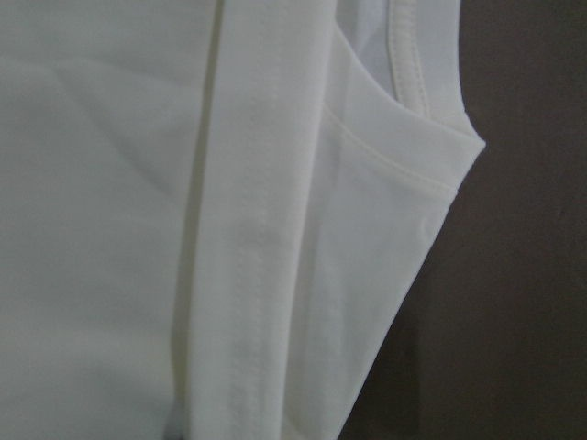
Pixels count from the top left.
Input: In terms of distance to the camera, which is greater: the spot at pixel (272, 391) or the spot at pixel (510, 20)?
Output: the spot at pixel (510, 20)
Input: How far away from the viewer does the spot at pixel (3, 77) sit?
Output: 4.8 inches
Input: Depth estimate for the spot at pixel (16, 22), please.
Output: 4.9 inches
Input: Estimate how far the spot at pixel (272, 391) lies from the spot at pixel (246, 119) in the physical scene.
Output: 3.6 inches
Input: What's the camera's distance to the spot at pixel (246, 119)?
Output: 5.6 inches
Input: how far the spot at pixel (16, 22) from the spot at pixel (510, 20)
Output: 7.0 inches
